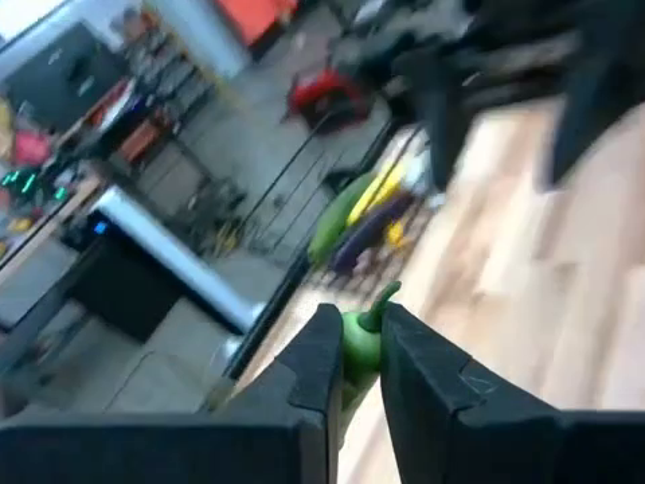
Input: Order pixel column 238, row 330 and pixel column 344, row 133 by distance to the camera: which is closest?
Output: pixel column 238, row 330
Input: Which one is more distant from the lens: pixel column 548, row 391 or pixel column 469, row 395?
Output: pixel column 548, row 391
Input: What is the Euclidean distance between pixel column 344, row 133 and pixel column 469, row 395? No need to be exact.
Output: 3.04 m
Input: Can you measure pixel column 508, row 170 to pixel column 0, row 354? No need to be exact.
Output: 2.84 m
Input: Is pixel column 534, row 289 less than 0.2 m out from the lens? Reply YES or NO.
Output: NO
